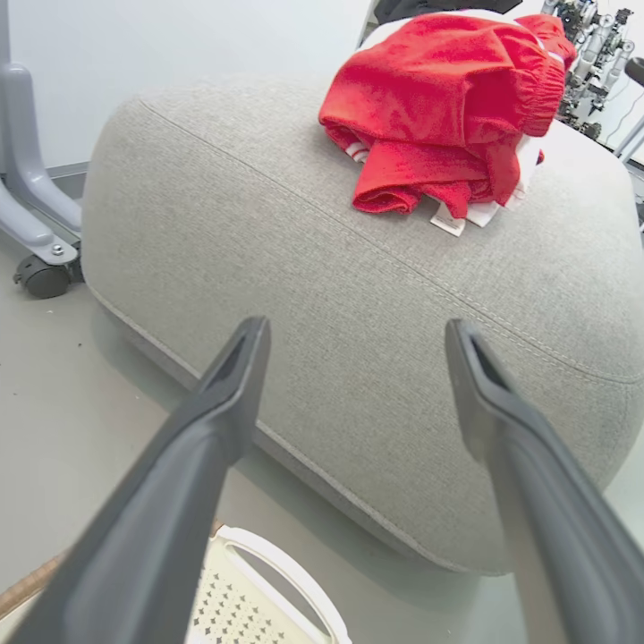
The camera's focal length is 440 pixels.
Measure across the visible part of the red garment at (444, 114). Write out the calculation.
True size ~ 17.2 cm
Opposite edges: (320, 112), (553, 117)
Size in the image = sqrt((553 - 320)**2 + (117 - 112)**2) = 233 px
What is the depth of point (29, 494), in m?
0.416
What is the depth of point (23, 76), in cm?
57.3
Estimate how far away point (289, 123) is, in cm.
39.3
